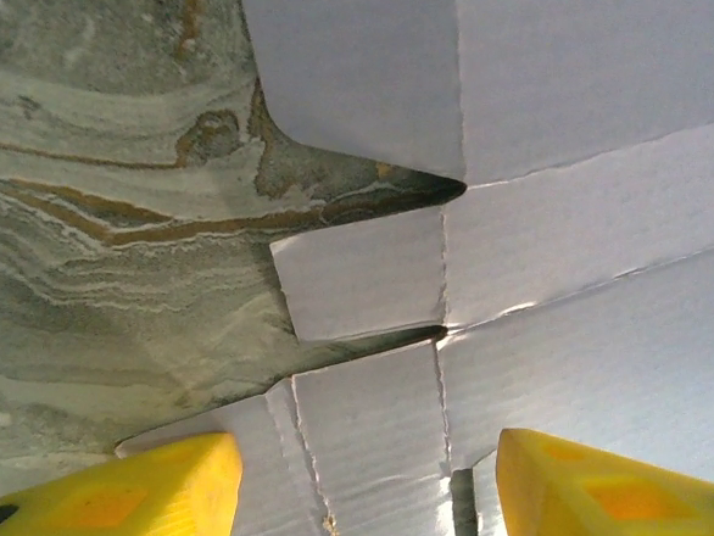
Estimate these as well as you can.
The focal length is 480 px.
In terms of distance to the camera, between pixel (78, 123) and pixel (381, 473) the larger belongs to pixel (381, 473).
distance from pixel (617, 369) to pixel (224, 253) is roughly 0.104 m
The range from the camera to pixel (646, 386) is 0.130 m.
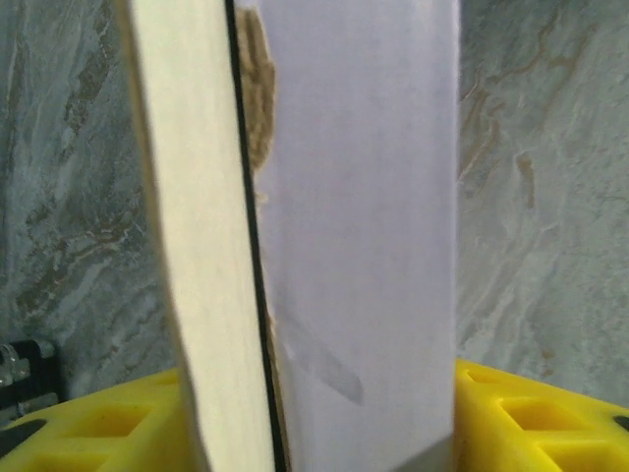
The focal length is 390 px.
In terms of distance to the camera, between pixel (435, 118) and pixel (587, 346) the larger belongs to pixel (587, 346).
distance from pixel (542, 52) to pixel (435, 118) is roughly 0.154 m
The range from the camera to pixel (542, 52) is 0.170 m.
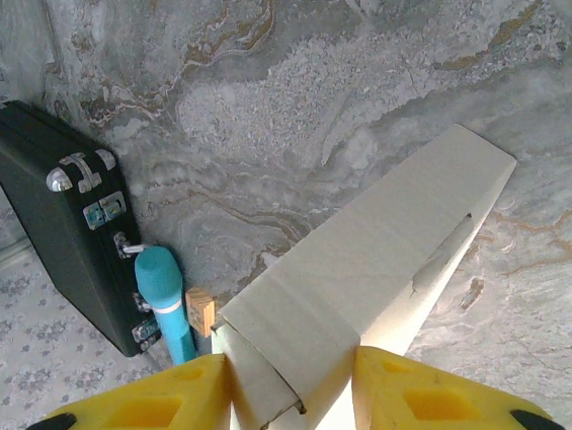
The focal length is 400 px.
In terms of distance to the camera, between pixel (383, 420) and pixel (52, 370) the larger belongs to pixel (52, 370).
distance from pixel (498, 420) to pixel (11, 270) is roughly 0.904 m
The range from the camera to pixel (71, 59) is 0.351 m.
